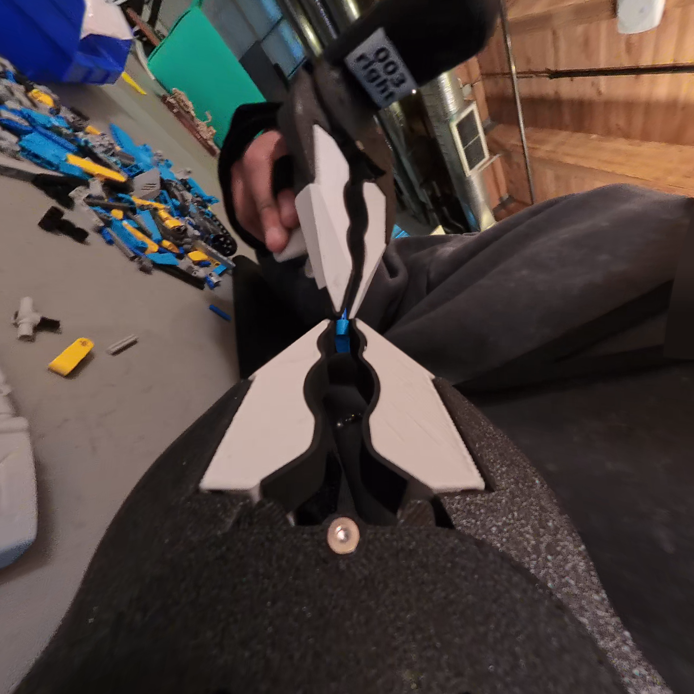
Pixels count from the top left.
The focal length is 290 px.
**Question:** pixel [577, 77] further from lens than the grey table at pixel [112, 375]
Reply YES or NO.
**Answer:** YES.

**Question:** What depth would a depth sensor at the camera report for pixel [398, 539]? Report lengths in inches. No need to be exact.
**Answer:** 2 inches.

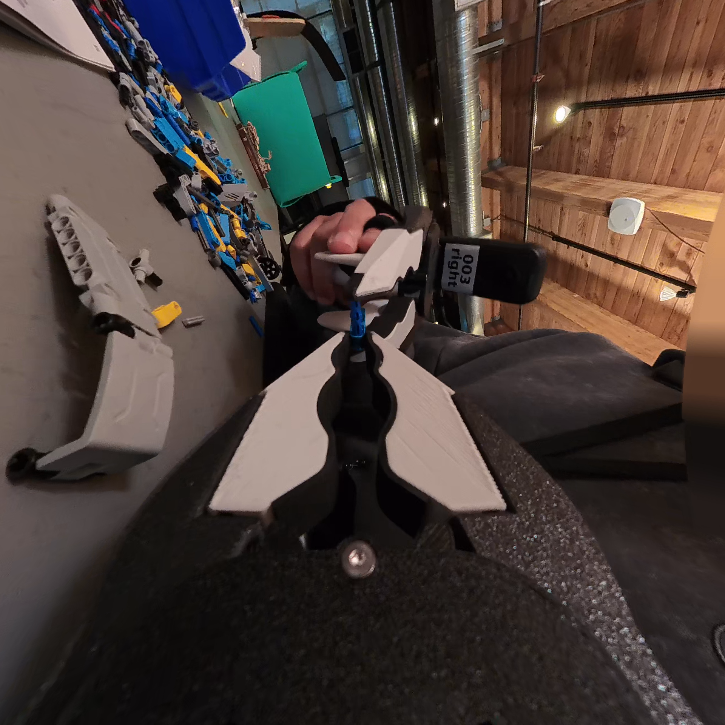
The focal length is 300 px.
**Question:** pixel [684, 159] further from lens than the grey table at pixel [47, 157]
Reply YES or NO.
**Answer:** YES.

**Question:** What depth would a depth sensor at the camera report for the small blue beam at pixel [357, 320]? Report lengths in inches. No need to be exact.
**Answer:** 5 inches.

